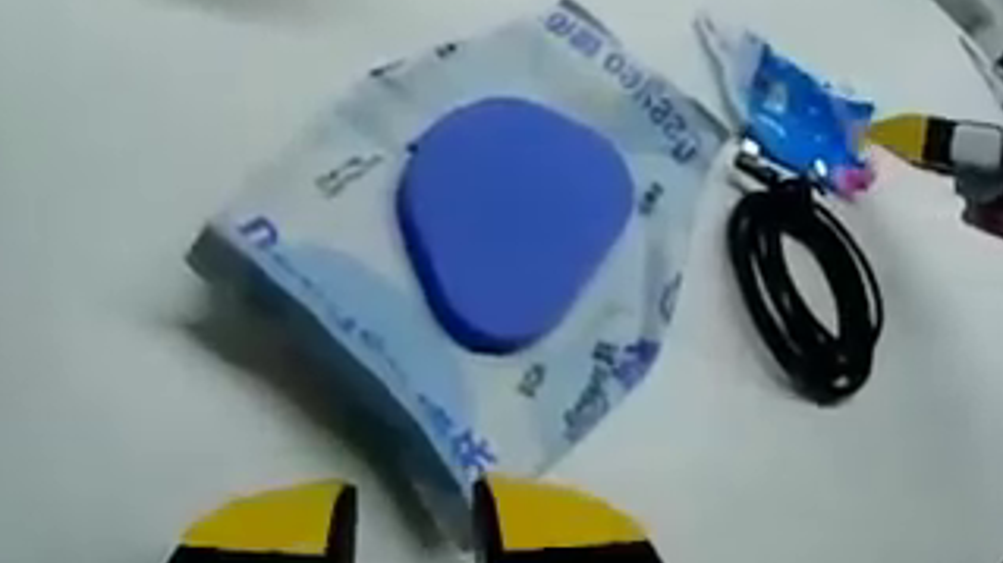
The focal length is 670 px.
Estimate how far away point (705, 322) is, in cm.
24.3
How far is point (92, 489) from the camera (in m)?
0.133
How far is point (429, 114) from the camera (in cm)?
23.0
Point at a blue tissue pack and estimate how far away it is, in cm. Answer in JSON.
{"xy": [473, 360], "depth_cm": 18.6}
